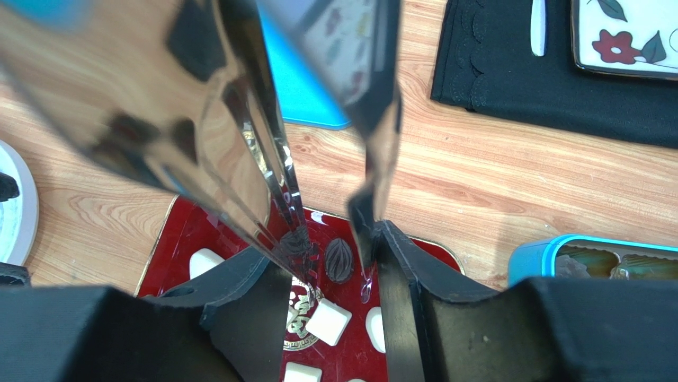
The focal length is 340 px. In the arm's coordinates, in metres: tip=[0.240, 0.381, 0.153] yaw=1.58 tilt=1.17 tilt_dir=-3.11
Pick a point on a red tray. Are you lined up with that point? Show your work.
Red tray: at (347, 361)
Where the gripper would land if lowered vertically: (346, 256)
Offset right in the image ≈ -0.002 m
Offset up in the image ≈ -0.077 m
Image right, in the arm's axes = (cos(yaw), sin(yaw)) = (cos(1.58), sin(1.58)) = (-0.009, 1.000)
Image up, in the arm's axes = (-sin(yaw), cos(yaw)) = (-1.000, -0.009)
Move = offset right · image right + offset up · image up = -0.002 · (-0.009, 1.000) + (-0.077) · (-1.000, -0.009) = (0.077, -0.001) m
Goal = tip + move = (0.240, 0.381) + (0.077, -0.001) = (0.317, 0.380) m
Distance to move = √(0.077² + (-0.001)²) = 0.077 m
Lined up (within 0.02 m)? 0.077 ≥ 0.02, so no
